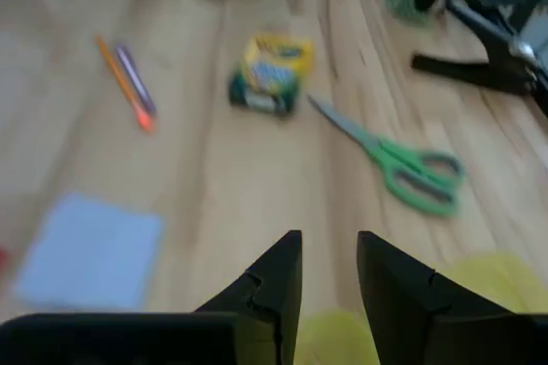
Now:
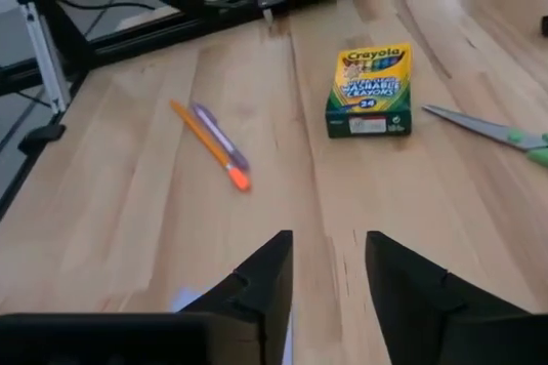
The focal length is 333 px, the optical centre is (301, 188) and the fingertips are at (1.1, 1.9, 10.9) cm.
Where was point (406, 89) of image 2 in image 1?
[296, 81]
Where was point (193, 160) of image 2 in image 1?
[106, 96]
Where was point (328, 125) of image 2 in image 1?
[230, 93]
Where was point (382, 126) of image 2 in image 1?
[271, 105]
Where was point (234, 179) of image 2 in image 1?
[140, 120]
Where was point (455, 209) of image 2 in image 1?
[304, 177]
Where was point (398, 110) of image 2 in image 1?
[286, 96]
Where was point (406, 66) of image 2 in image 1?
[302, 62]
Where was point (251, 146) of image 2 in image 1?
[162, 93]
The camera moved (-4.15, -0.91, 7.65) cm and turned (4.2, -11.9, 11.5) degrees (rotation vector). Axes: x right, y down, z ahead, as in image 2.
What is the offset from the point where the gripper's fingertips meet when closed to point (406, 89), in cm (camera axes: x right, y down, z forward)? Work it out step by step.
Same point in image 1: (296, 81)
Lens distortion: small
Without the rotation = (296, 81) rotated by (-4.2, 11.9, -11.5) degrees = (346, 102)
Parallax in x = 346 − 406 = -60 px
Pixels from centre = 346 − 301 = 45 px
Depth = (focal length × move right − pixels from centre × move ahead) / parallax = (333 × (-4.15) − 45 × 7.65) / (-60) = (-1381.95 − 344.25) / (-60) = -1726.2 / (-60) = 28.8 cm
Right of the camera = (x − centre x) × depth / focal length = (406 − 301) × 28.8 / 333 = 9.1 cm
Down from the camera = (y − centre y) × depth / focal length = (89 − 188) × 28.8 / 333 = -8.6 cm
From the fingertips = (right, down, depth) − fingertips = (9.1, -8.6, 28.8) − (1.1, 1.9, 10.9) = (8.0, -10.5, 17.9) cm
Between the fingers? no
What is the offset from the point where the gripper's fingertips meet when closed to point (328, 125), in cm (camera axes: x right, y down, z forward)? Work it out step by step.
Same point in image 1: (230, 93)
Lens distortion: small
Without the rotation = (230, 93) rotated by (-4.2, 11.9, -11.5) degrees = (286, 129)
Parallax in x = 286 − 328 = -42 px
Pixels from centre = 286 − 301 = -15 px
Depth = (focal length × move right − pixels from centre × move ahead) / parallax = (333 × (-4.15) − (-15) × 7.65) / (-42) = (-1381.95 − (-114.75)) / (-42) = -1267.2 / (-42) = 30.2 cm
Right of the camera = (x − centre x) × depth / focal length = (328 − 301) × 30.2 / 333 = 2.4 cm
Down from the camera = (y − centre y) × depth / focal length = (125 − 188) × 30.2 / 333 = -5.7 cm
From the fingertips = (right, down, depth) − fingertips = (2.4, -5.7, 30.2) − (1.1, 1.9, 10.9) = (1.3, -7.6, 19.3) cm
Between the fingers? no
